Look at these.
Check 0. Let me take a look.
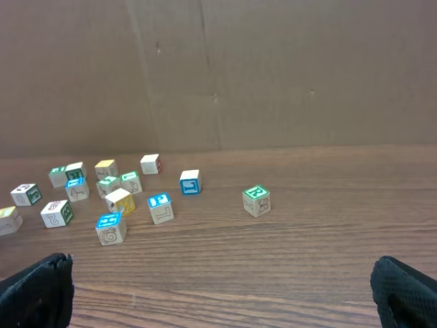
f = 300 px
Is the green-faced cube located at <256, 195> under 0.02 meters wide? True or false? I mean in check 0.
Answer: false
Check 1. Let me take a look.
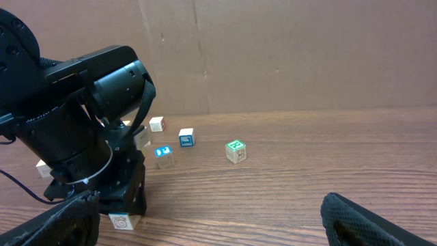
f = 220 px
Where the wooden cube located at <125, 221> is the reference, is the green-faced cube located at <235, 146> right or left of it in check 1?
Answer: right
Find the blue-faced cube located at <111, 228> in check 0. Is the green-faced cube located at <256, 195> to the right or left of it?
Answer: right
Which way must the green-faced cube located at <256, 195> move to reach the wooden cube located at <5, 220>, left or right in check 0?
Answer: left
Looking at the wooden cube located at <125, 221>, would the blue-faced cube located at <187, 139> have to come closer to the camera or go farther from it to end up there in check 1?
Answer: closer
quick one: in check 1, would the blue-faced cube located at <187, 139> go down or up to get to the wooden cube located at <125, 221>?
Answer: down
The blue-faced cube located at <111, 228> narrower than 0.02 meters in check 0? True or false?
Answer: false
